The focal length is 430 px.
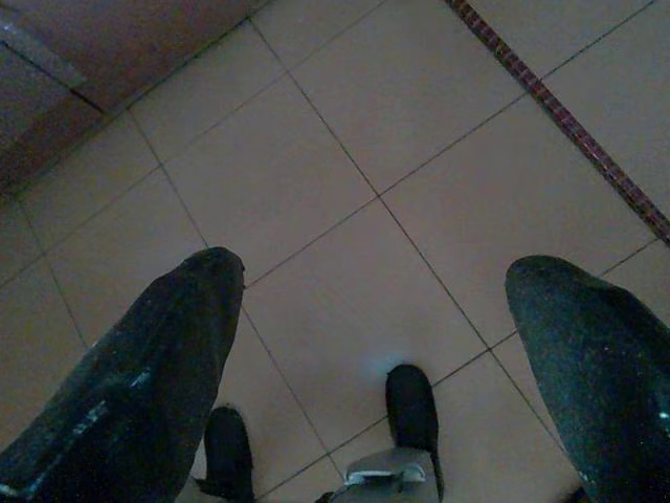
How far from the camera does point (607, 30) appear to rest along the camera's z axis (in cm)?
68.7

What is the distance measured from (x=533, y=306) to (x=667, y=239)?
2.309 feet

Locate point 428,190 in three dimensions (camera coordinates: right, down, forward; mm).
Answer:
(156, -93, 707)

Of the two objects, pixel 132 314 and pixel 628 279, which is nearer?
pixel 132 314

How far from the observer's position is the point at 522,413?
0.626m

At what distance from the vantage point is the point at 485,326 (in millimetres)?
653

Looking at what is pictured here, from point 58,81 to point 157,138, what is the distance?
0.613 feet

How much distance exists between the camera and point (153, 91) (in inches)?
33.76

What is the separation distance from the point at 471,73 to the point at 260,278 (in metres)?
0.506

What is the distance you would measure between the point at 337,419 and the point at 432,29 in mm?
686

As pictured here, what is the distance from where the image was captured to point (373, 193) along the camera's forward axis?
2.395 ft

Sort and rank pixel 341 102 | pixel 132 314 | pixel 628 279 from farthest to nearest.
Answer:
pixel 341 102, pixel 628 279, pixel 132 314

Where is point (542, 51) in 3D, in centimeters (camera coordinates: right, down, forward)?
(34.8, -32.6, 70.9)

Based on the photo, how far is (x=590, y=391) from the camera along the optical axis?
0.070 meters

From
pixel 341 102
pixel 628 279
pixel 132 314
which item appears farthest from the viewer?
pixel 341 102

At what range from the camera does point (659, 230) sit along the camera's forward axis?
63.1cm

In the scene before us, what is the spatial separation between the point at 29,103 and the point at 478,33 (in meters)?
0.776

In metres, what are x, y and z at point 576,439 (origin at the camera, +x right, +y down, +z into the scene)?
(0.043, 0.035, 0.075)

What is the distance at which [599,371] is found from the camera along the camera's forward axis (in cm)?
6.8

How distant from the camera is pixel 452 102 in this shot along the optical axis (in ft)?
2.364

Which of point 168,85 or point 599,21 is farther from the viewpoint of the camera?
point 168,85

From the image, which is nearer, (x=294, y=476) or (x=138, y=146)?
(x=294, y=476)

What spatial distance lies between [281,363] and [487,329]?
339mm
